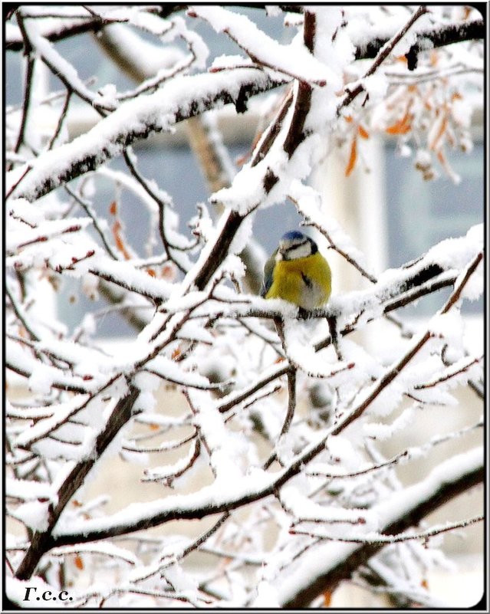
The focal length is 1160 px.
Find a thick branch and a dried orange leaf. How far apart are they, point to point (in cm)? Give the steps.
Thick branch: pixel (139, 126), depth: about 104.6 cm
Dried orange leaf: pixel (352, 158), depth: about 143.2 cm
Difference across the image: about 22.9 cm
Depth difference = 143.2 - 104.6 = 38.6 cm
Total distance = sqrt(difference across the image^2 + depth difference^2) = sqrt(22.9^2 + 38.6^2) = 44.9 cm
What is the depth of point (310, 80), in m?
0.851
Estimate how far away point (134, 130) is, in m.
1.047
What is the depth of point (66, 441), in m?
1.000
